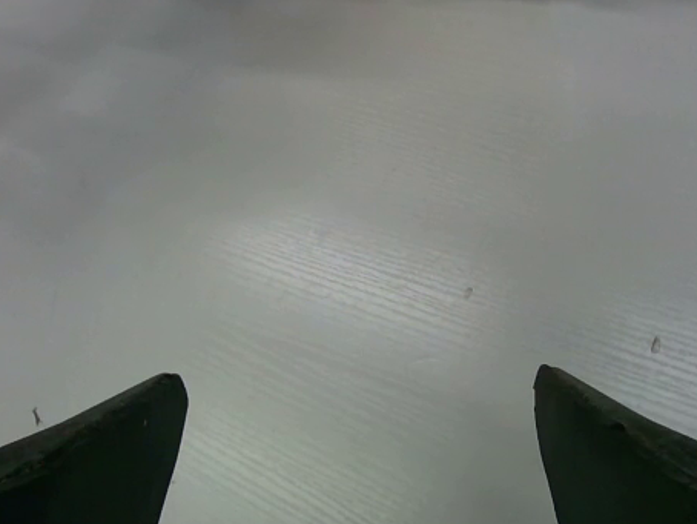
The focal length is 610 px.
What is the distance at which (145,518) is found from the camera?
0.122 meters

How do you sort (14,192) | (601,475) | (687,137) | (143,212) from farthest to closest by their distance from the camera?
(14,192) → (143,212) → (687,137) → (601,475)

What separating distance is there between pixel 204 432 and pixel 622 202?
256mm

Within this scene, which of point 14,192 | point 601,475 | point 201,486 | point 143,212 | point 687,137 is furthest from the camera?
point 14,192

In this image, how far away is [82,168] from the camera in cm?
43.0

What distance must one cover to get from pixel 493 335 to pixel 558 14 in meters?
0.175

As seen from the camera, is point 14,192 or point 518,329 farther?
point 14,192

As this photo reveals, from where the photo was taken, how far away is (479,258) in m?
0.310

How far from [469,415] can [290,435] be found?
0.098 m

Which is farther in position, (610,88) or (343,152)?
(343,152)

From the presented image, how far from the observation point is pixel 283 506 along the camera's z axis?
0.318 metres

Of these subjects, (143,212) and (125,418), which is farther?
(143,212)

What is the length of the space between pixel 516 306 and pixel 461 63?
139 millimetres

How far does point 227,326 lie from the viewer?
1.170 ft

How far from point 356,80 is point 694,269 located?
0.210 meters

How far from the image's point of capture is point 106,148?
0.425m

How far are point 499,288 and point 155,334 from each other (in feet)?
0.686

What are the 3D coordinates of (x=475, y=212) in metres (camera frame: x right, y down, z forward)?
(0.066, -0.025, 0.317)

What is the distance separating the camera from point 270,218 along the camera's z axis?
0.363 m

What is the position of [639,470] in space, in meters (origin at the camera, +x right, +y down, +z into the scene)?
(0.043, 0.031, 0.085)

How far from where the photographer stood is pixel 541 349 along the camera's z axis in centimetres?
28.8

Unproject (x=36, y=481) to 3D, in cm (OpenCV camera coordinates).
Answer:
(-4.4, 3.1, 8.6)

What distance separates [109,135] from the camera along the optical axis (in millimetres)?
426
